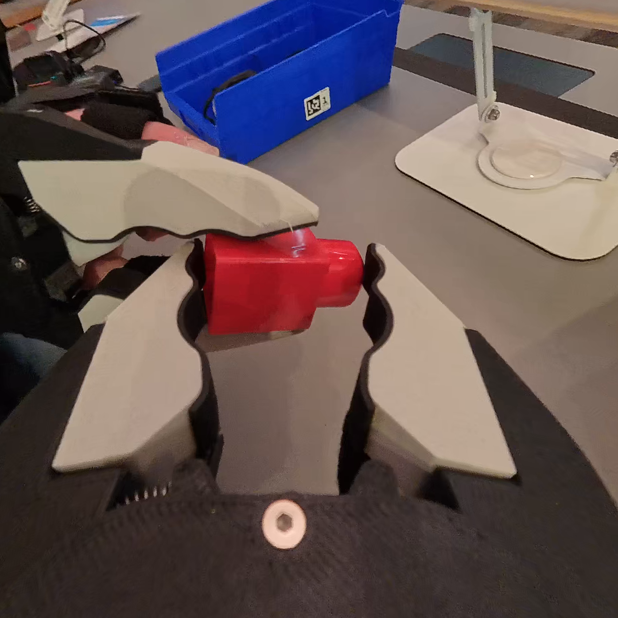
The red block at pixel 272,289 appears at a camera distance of 4.6 in.
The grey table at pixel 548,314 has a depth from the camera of 11.5 in.
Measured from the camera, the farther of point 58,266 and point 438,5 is point 438,5.
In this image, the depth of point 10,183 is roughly 4.1 in.
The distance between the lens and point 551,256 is 12.6 in.
